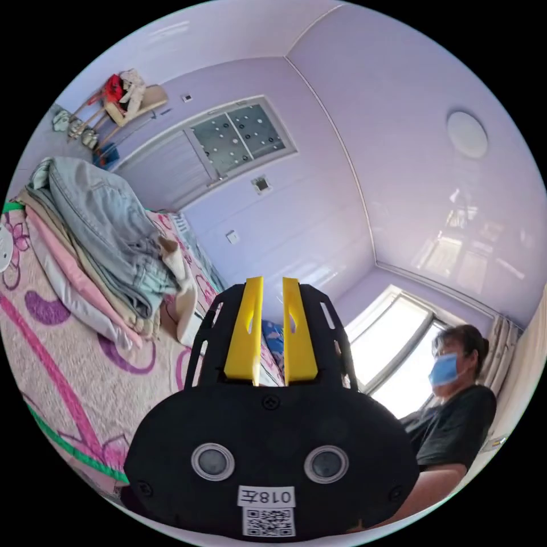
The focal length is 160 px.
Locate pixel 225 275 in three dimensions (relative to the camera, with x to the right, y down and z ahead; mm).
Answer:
(-537, -34, 1692)

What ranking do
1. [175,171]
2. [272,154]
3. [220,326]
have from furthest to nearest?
[272,154]
[175,171]
[220,326]

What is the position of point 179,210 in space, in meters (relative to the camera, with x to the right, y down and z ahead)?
(-0.926, -0.658, 1.311)

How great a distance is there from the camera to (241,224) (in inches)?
62.47

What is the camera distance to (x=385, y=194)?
1.645 metres

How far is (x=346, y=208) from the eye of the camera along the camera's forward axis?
1.978m

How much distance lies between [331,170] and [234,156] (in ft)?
4.002

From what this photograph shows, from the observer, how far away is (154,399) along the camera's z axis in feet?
0.546

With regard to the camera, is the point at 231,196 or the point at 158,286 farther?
the point at 231,196

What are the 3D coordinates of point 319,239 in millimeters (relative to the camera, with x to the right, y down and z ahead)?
(565, -499, 1975)

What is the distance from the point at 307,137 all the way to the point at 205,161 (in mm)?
1242

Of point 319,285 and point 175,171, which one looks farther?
point 319,285

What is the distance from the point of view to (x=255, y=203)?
1561 millimetres

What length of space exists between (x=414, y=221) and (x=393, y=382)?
197.4 centimetres

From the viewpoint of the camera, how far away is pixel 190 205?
1340 mm

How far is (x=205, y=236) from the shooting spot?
1.492m

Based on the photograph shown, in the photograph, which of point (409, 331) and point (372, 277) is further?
point (372, 277)

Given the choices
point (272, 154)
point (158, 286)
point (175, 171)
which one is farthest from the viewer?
point (272, 154)

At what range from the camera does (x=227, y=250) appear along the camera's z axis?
161.5 cm

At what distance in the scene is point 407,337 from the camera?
4.985 feet

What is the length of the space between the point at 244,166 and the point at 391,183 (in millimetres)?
1765

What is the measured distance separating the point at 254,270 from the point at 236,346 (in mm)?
1745

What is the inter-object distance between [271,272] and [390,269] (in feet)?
6.800
